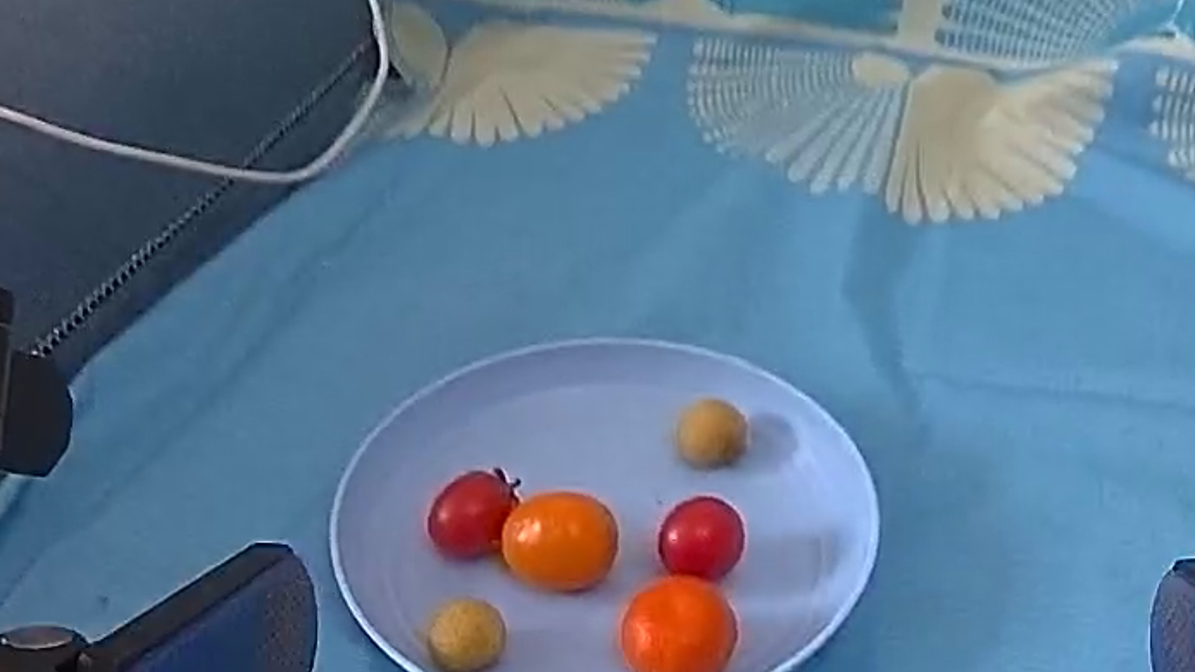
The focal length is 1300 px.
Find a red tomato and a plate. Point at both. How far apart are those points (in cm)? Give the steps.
Red tomato: at (706, 538), depth ≈ 42.6 cm
Plate: at (571, 414), depth ≈ 50.7 cm
Offset across the image ≈ 6.4 cm
Depth offset = 50.7 - 42.6 = 8.1 cm
Distance = √(offset across the image² + depth offset²) = √(6.4² + 8.1²) = 10.3 cm
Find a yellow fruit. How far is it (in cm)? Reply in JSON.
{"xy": [714, 429], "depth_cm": 49.0}
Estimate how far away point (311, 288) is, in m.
0.59
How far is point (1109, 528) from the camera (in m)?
0.47
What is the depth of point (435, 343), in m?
0.56
